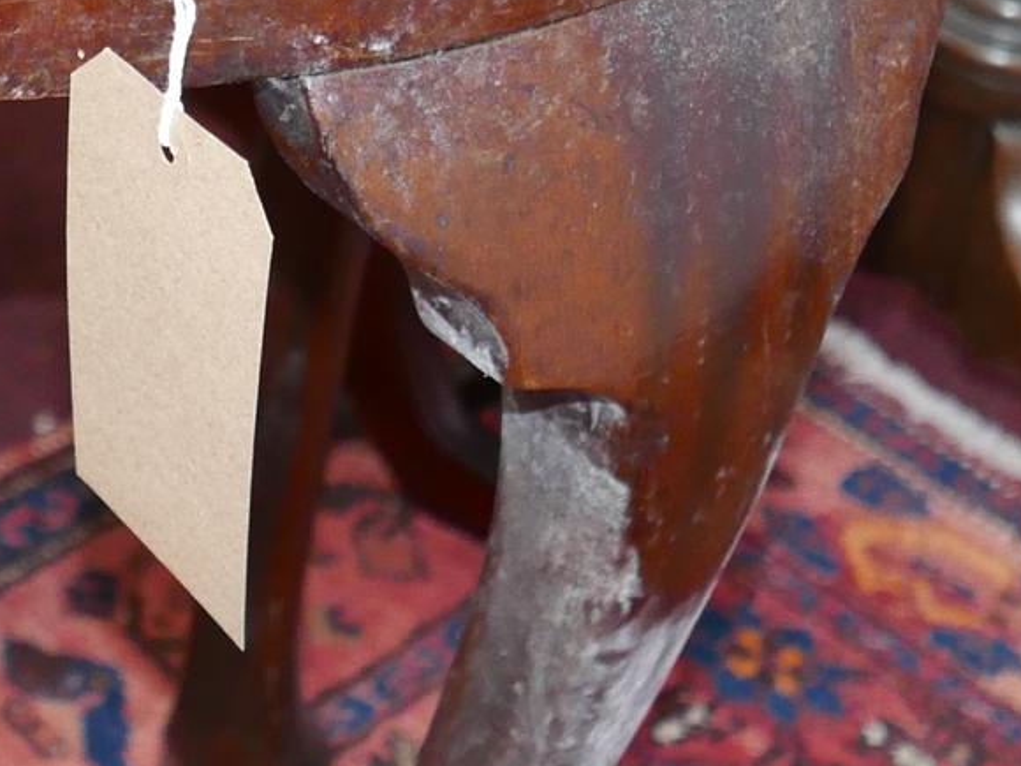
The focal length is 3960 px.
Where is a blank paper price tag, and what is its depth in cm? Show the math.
Location: (164, 330)
Edges: (108, 50), (236, 640)
Span in the image = √((236 - 108)² + (640 - 50)²) = 604 px
True span ≈ 11.7 cm
Distance = focal length · true span / span in the image = 3960 · 11.7 / 604 = 76.7 cm
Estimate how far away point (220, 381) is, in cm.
75.8
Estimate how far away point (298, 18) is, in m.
0.739
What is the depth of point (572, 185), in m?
0.775
